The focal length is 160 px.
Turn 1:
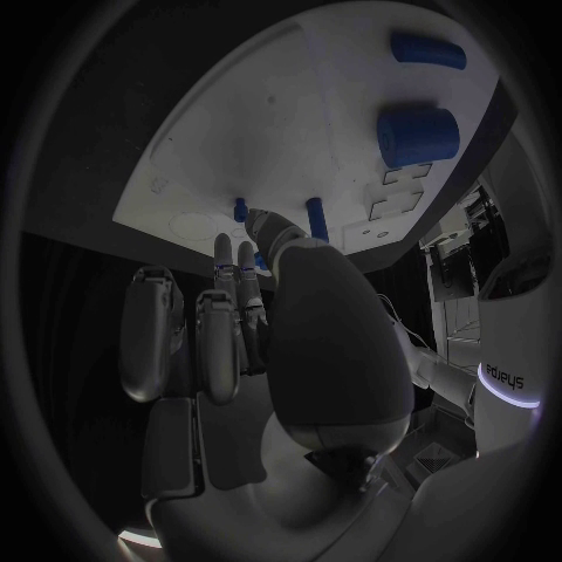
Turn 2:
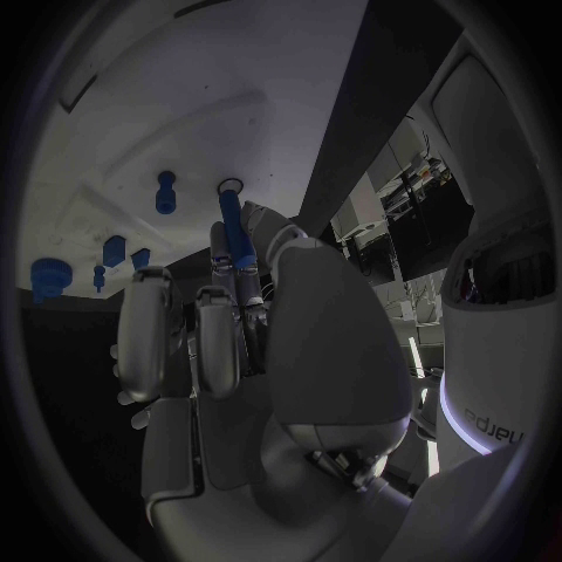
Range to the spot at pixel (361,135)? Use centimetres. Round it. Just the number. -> 11
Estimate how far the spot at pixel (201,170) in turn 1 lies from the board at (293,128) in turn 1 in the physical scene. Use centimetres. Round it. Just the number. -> 7
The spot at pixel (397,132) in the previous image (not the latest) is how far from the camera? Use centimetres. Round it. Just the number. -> 7
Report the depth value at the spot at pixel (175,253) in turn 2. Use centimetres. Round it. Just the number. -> 18
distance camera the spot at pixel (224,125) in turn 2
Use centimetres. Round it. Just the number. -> 7
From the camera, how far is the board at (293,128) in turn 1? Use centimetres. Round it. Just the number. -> 8
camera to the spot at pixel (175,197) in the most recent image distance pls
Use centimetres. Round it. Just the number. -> 8
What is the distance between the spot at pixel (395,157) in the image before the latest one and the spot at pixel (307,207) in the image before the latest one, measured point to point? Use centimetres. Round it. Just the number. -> 9
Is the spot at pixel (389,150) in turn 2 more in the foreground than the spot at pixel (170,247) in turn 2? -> no
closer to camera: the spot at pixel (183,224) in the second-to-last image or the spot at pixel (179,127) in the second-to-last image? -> spot at pixel (179,127) in the second-to-last image
